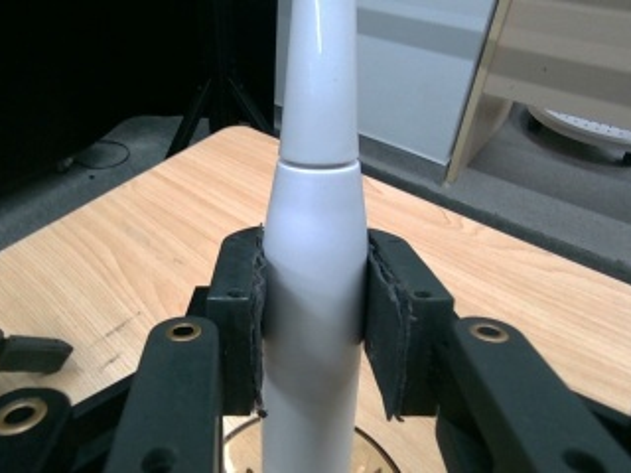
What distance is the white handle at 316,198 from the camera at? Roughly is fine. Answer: 81 mm
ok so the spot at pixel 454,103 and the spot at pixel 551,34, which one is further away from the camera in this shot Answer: The spot at pixel 454,103
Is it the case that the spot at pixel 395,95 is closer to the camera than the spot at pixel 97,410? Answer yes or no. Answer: No
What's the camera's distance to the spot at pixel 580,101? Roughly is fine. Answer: 1122 mm
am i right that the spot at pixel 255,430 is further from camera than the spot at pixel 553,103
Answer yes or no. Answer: No
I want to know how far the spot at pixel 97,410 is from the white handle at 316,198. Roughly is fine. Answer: 51 mm
